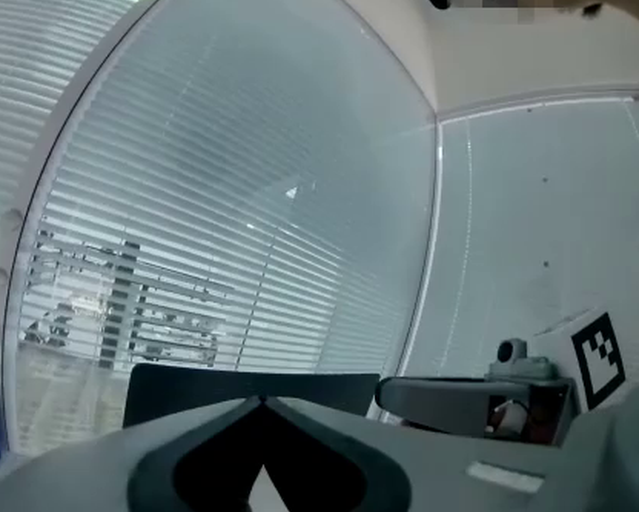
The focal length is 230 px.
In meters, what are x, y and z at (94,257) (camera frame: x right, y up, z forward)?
(-0.340, 0.009, 0.252)

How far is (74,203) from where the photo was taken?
22.9 centimetres

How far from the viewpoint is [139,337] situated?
0.296 meters

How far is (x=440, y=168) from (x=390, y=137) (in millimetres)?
461

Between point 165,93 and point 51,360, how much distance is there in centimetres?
51.2

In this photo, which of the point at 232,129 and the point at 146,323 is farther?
the point at 232,129

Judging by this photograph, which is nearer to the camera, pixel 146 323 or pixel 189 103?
pixel 146 323

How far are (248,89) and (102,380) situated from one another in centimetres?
64.6

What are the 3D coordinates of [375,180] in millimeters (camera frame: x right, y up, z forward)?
(183, 241, 756)

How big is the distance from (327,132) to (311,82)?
0.148m

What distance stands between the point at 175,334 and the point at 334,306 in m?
0.414

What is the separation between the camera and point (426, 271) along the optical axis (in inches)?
40.85

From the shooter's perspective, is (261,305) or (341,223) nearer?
(261,305)

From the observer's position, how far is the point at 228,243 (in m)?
0.419

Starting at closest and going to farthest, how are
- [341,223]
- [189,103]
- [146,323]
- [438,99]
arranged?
[146,323], [189,103], [341,223], [438,99]

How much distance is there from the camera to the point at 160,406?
28.5 centimetres

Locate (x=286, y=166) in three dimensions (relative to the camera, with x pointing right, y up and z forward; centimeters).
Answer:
(-6.9, 20.3, 51.3)

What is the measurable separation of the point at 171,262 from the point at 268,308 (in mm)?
226

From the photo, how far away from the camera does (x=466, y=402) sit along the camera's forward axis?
106 millimetres

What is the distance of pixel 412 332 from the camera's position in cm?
98.1

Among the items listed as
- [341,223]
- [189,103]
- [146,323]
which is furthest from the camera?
[341,223]

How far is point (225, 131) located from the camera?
41.0 centimetres

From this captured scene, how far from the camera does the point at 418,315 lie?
99.7 cm
